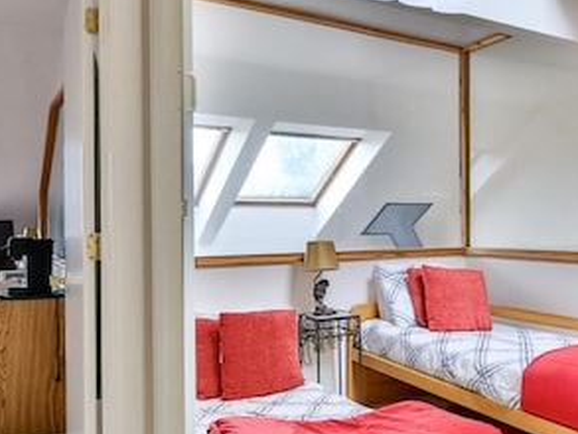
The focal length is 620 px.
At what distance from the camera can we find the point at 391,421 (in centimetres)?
192

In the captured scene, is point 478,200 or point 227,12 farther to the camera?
point 478,200

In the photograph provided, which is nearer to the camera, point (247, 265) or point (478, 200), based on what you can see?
point (247, 265)

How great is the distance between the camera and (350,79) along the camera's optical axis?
12.2 feet

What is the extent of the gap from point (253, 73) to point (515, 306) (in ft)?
6.97

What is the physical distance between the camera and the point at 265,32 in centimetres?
340

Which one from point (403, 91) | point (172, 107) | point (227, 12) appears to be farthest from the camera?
point (403, 91)

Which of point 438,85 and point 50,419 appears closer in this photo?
point 50,419

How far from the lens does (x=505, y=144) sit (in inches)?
158

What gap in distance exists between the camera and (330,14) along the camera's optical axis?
3516mm

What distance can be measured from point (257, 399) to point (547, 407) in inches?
45.4

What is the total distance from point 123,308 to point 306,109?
2.10 meters

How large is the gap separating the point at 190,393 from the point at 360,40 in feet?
8.48

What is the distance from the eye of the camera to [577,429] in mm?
2157

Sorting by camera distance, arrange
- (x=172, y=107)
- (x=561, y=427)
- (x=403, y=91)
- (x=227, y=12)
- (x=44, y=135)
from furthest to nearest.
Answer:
1. (x=44, y=135)
2. (x=403, y=91)
3. (x=227, y=12)
4. (x=561, y=427)
5. (x=172, y=107)

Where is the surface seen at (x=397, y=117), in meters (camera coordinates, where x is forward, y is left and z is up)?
(3.92, -0.69, 0.62)

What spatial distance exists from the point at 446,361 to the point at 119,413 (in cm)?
167

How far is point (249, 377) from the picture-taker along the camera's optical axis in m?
2.55

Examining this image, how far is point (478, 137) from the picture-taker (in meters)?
4.13

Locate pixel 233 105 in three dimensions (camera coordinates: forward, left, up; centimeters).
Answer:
(345, 28, 58)

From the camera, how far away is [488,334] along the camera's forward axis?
131 inches

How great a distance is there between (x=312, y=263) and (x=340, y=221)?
67 cm

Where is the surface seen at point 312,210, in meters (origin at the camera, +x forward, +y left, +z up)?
(4.09, -0.17, 0.04)
